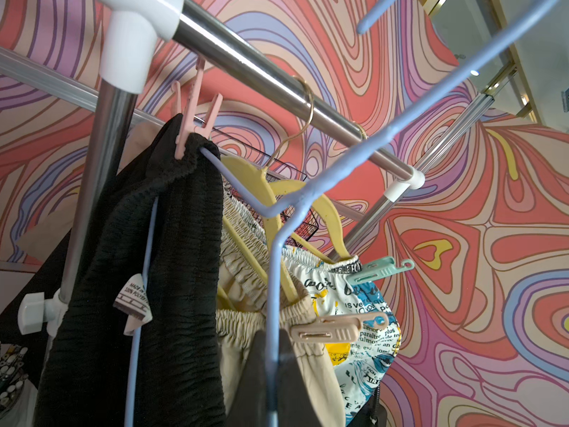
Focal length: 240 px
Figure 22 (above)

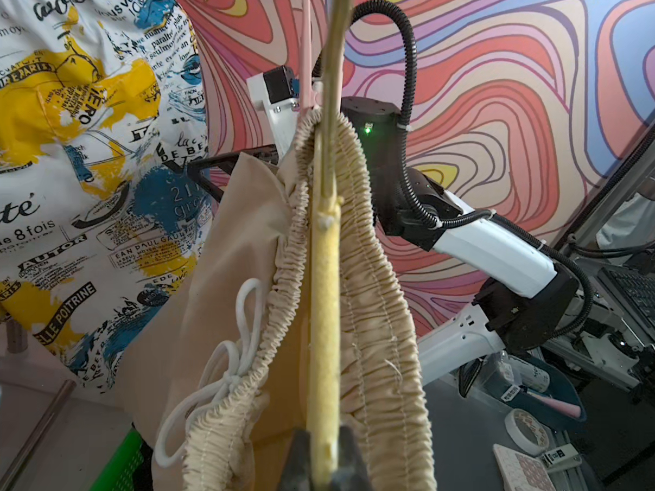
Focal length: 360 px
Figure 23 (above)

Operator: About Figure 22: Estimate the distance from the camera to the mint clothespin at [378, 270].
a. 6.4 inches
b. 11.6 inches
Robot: b
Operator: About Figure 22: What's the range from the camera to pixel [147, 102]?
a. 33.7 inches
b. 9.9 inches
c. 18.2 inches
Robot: c
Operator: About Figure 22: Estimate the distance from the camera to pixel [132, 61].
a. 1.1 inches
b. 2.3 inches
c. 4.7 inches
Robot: c
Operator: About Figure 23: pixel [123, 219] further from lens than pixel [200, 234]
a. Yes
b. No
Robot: b
